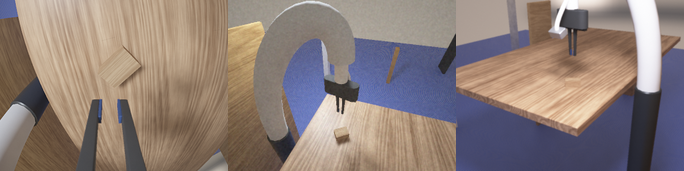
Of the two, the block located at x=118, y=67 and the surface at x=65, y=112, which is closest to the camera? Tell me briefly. Pretty sure it's the block located at x=118, y=67.
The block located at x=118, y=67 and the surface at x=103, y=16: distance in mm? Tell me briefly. They're about 84 millimetres apart.
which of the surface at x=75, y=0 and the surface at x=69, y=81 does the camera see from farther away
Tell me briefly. I think the surface at x=69, y=81.
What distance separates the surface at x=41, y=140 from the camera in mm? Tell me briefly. It's roughly 607 millimetres from the lens.
